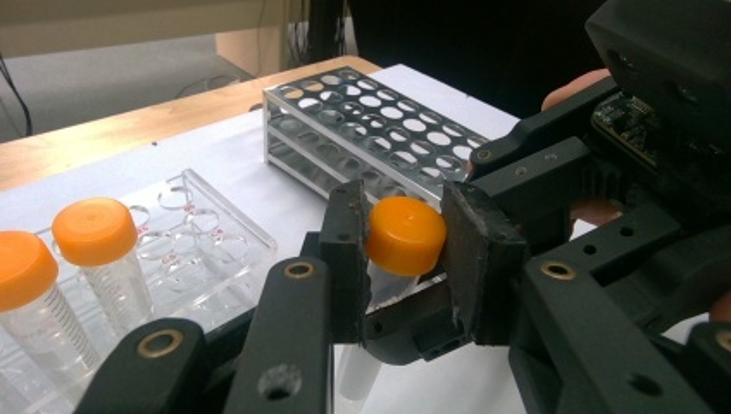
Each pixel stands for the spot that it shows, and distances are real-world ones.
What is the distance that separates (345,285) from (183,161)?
11.92 inches

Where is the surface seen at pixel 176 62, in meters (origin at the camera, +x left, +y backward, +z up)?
(1.026, -2.036, 0.785)

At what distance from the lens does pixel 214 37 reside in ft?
7.635

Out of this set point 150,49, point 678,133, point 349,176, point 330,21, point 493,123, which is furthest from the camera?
point 150,49

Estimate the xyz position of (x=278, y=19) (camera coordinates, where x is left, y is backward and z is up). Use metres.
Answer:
(0.380, -1.655, 0.828)

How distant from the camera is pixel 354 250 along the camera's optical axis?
77 mm

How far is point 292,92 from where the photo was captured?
0.307 m

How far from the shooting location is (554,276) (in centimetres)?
6.8

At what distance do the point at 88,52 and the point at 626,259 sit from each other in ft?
8.384

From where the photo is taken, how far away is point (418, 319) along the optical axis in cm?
10.1

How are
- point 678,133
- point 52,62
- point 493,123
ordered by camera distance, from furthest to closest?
point 52,62 → point 493,123 → point 678,133

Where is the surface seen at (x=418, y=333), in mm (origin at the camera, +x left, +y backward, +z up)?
(-15, -104, -36)

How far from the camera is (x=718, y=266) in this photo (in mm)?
79

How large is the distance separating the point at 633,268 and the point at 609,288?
12 mm

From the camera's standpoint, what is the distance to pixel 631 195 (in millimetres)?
108

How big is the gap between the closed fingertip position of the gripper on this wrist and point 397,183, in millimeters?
166

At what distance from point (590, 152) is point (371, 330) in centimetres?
8.9

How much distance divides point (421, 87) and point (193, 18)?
4.140 feet

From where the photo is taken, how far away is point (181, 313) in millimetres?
155

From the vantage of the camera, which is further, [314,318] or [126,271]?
[126,271]

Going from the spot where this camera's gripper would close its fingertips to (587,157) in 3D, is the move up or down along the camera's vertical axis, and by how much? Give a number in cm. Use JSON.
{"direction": "up", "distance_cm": 2.2}

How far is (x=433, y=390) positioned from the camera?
214mm

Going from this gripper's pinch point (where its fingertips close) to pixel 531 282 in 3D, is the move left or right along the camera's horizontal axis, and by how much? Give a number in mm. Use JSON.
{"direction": "right", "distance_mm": 20}

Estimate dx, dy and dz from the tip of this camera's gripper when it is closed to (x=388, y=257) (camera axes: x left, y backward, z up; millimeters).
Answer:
(4, 7, -8)

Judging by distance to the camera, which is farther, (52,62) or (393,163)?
(52,62)

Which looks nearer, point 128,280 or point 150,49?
point 128,280
